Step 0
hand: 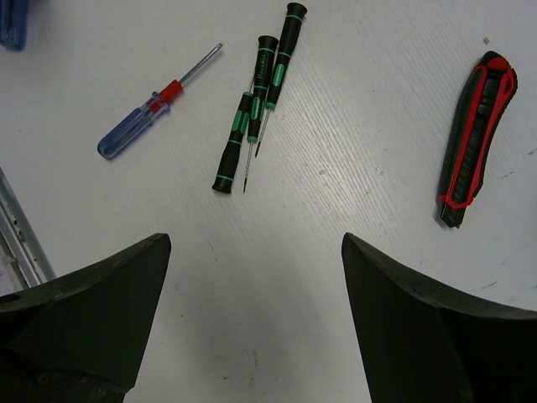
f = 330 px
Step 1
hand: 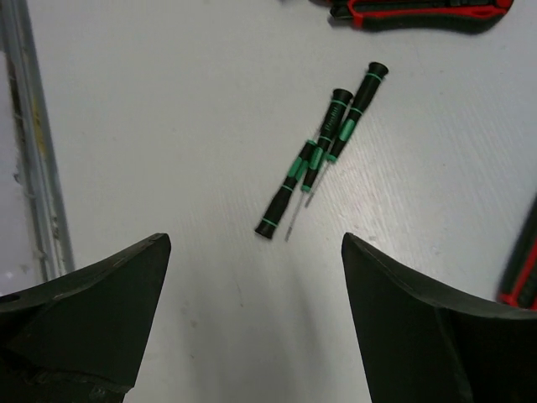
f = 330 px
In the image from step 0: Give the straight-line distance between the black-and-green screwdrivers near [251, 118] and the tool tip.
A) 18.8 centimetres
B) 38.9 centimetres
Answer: A) 18.8 centimetres
